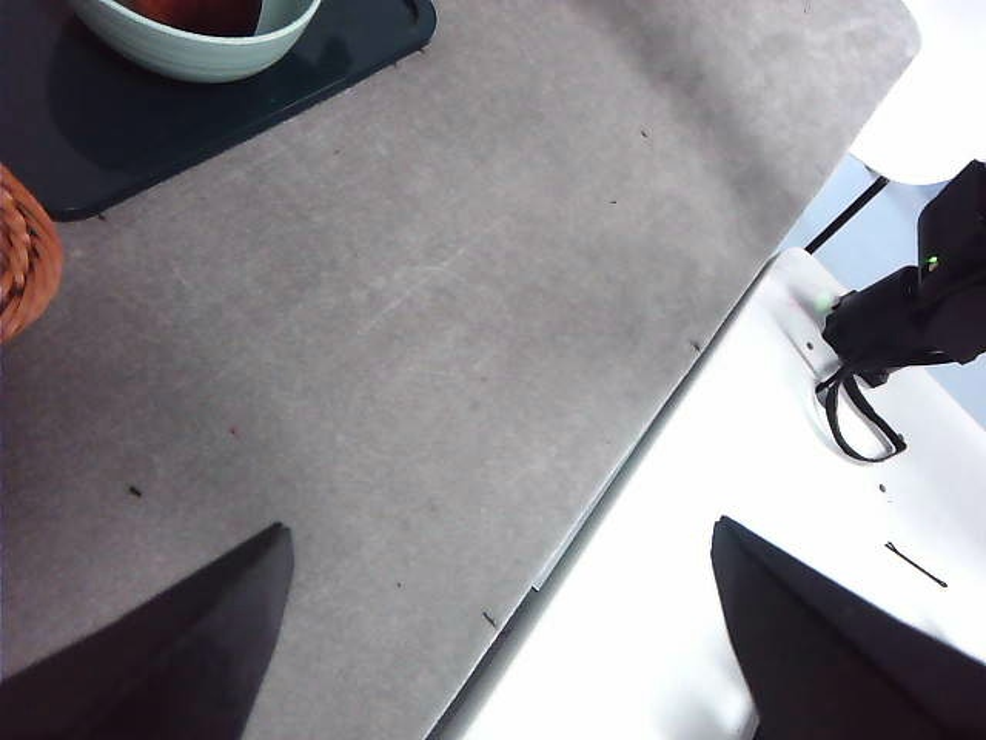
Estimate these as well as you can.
In this picture, the bowl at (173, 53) is left of the gripper or right?
=> Left.
if the hand moves 10 centimeters straight ahead, does it still fall short of the bowl
(yes/no)
=> Yes.
What is the vertical displacement of the bowl from the gripper axis in the gripper frame (cm)?
=> Up: 9.3 centimeters.
